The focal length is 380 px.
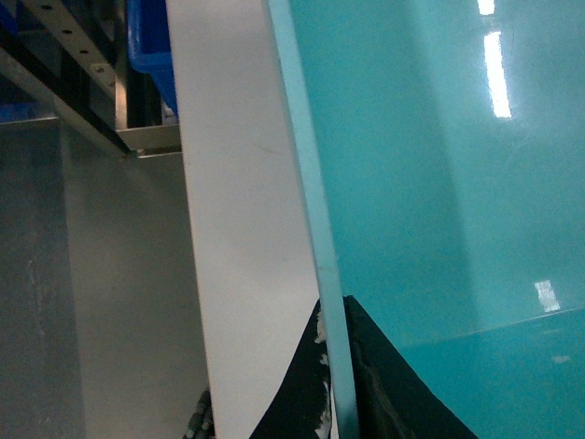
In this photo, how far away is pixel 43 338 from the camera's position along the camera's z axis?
90.2cm

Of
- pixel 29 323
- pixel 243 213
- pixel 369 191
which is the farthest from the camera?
pixel 29 323

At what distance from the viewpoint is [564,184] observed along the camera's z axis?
172 mm

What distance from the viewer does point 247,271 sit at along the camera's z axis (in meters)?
0.26

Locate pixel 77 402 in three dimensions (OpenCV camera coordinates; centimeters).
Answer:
(-50.1, 42.8, 87.7)

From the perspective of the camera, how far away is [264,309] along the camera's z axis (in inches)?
10.15

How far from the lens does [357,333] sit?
0.08m

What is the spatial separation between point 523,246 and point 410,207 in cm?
5.7

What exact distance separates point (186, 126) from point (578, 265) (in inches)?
10.01

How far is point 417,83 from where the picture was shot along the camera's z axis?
16.7 cm

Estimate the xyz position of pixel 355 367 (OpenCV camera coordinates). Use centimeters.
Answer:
(1.3, 3.0, 7.5)

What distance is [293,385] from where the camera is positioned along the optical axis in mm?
66

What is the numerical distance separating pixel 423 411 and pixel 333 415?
0.058 feet

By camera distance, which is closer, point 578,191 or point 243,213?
point 578,191

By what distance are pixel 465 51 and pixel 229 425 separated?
25.6 centimetres

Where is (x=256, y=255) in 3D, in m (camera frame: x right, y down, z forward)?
(-0.026, 0.025, 0.264)

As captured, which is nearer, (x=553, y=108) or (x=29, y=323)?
(x=553, y=108)

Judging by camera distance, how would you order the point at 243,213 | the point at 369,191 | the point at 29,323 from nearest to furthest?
the point at 369,191 < the point at 243,213 < the point at 29,323

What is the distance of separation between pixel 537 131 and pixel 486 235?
5.5 centimetres

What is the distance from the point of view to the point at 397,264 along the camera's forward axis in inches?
6.45

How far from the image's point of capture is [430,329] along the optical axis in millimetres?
164

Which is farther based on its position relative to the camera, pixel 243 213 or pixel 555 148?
pixel 243 213

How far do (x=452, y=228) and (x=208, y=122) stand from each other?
0.19 metres
